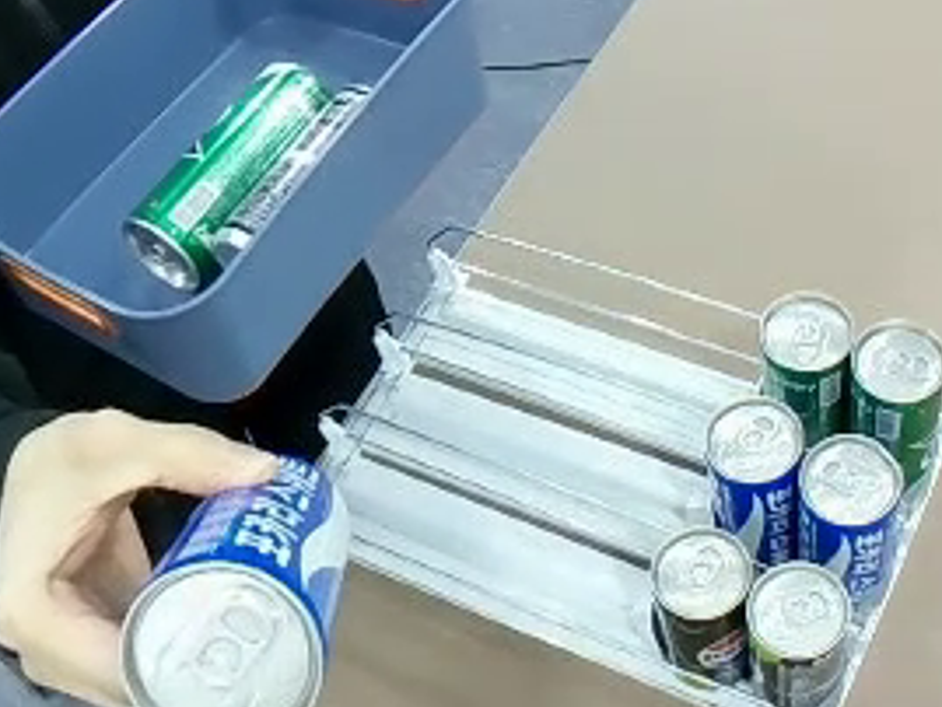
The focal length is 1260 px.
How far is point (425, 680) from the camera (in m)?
0.773
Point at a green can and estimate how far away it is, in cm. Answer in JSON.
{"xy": [176, 225], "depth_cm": 60.5}
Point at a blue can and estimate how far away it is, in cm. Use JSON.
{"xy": [215, 673], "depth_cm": 36.7}
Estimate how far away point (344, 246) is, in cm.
61.9
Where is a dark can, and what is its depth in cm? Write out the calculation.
Position in the image: (705, 568)
Edges: (656, 607), (744, 607)
Size in pixels = 744 - 656 = 88 px
Real size ≈ 4.4 cm
Depth = focal length * real size / size in pixels = 1260 * 4.4 / 88 = 63.0 cm
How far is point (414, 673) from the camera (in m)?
0.775
